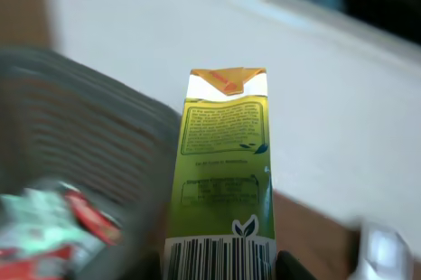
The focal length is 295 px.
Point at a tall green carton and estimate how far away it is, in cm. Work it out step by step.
Position in the image: (225, 154)
Endpoints: (172, 196), (271, 196)
Size in pixels = 271 - 172 = 99 px
Real size ~ 3.0 cm
Depth = focal length * real size / size in pixels = 295 * 3.0 / 99 = 8.9 cm
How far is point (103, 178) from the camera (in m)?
0.494
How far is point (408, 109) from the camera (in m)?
0.458
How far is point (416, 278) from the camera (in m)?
0.630
